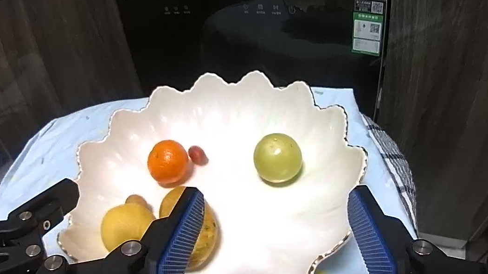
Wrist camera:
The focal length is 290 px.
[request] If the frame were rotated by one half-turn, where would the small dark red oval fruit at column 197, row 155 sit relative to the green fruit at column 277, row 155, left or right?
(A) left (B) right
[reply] (B)
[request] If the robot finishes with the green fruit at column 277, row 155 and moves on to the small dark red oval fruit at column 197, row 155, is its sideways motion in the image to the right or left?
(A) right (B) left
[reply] (B)
